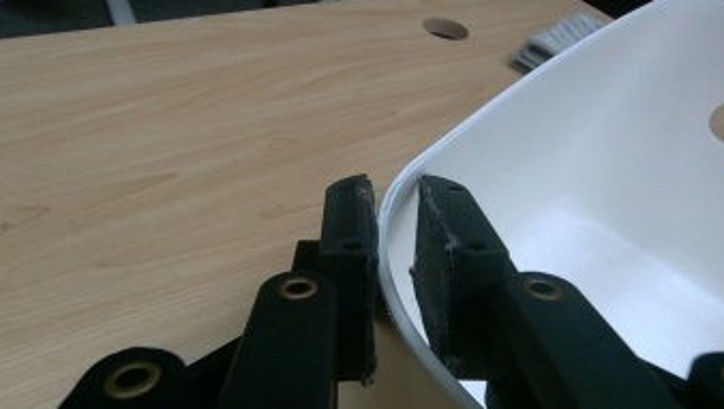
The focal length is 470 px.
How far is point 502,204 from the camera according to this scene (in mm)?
222

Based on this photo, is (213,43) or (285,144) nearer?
(285,144)

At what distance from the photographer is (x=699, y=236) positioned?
26.1 cm

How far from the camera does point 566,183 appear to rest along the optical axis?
0.885 feet

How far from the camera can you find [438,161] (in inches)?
5.64

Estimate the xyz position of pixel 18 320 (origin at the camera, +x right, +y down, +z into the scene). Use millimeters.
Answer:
(-160, 54, 211)

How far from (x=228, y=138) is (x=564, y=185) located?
0.715ft

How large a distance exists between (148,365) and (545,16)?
1.998 feet

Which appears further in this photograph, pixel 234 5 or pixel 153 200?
pixel 234 5

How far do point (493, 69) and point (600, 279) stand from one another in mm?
254

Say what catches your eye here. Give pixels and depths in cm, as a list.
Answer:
- white tub (581, 191): 27.4 cm

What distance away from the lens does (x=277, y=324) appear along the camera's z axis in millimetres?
64

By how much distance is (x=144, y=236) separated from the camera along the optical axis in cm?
25.4

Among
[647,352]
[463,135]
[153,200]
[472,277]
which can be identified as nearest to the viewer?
[472,277]

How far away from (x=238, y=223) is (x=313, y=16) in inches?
11.10

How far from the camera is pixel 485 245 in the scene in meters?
0.078

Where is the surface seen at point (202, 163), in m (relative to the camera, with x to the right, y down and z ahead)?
(-0.104, -0.026, 0.299)

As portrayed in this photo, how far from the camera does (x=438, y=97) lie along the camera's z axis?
39.9cm
